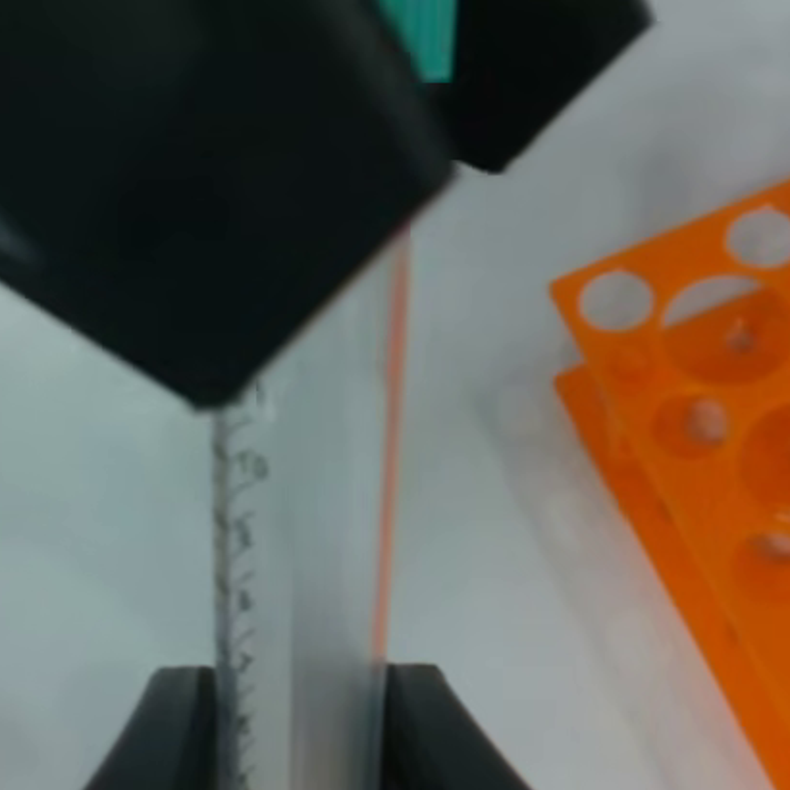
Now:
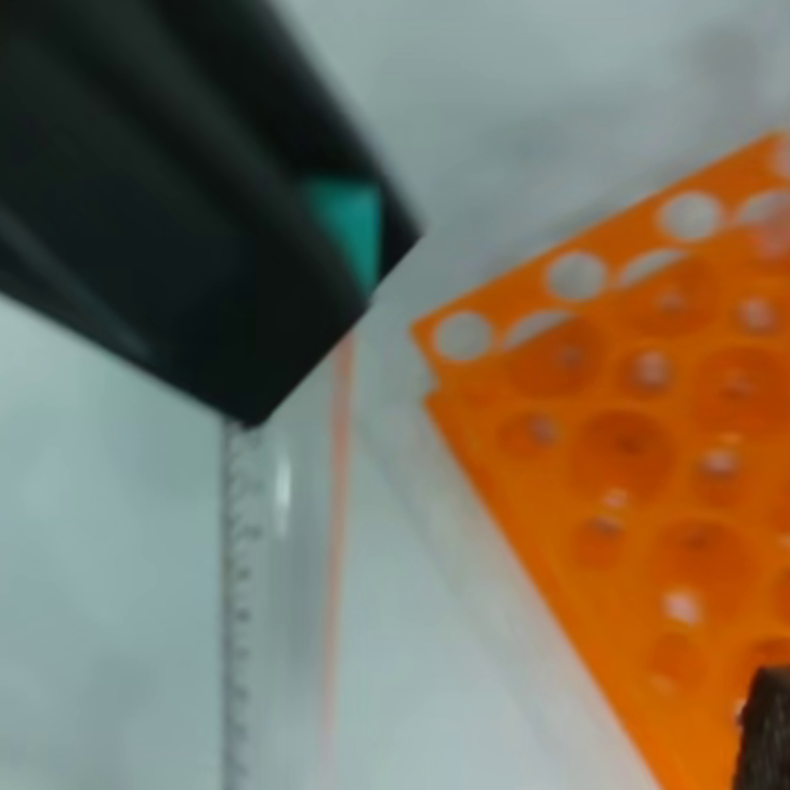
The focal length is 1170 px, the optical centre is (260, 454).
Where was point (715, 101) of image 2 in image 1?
out of view
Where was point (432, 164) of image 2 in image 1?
[588, 110]
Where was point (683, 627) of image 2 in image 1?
out of view
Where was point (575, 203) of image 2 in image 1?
[759, 164]
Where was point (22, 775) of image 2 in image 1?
[51, 772]
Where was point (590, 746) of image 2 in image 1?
out of view
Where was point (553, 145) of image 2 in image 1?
[737, 95]
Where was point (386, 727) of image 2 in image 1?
hidden
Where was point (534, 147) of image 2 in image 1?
[714, 96]
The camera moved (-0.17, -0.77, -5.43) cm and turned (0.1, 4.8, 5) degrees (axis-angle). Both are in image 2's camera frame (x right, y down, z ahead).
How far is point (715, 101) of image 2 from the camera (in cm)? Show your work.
In image 1: out of view, so can't triangulate
Estimated depth ≈ 41.0 cm
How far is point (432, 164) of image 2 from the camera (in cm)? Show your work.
In image 1: (588, 110)
Lens distortion: small
With the camera's turn undone = (588, 110) rotated by (-0.1, -4.8, -5) degrees = (454, 96)
Disparity in y = 96 - 164 = -68 px
Pixels from centre = 96 - 454 = -358 px
Depth = (focal length × move down - pixels from centre × move ahead) / disparity = (1170 × (-0.77) - (-358) × (-5.43)) / (-68) = (-900.9 - 1943.94) / (-68) = -2844.84 / (-68) = 41.8 cm
